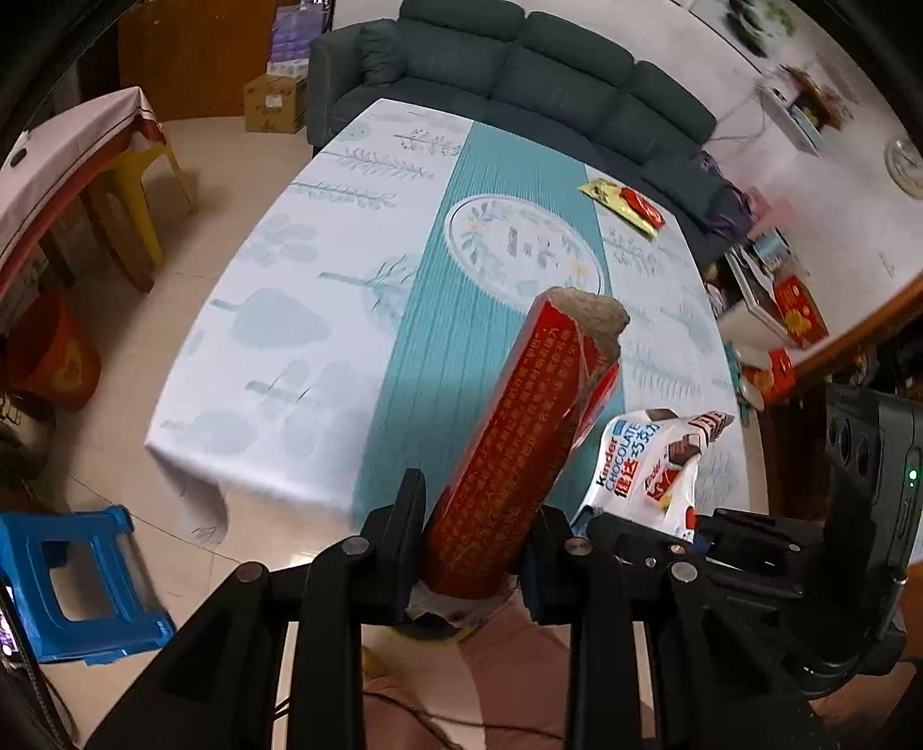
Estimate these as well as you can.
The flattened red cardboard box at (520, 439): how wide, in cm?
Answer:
Roughly 2.2 centimeters.
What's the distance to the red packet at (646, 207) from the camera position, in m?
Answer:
Estimated at 0.499 meters.
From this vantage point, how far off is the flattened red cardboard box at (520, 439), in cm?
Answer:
About 7.7 centimeters.
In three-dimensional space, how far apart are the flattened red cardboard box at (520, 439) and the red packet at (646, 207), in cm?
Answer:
approx 61.7 centimeters
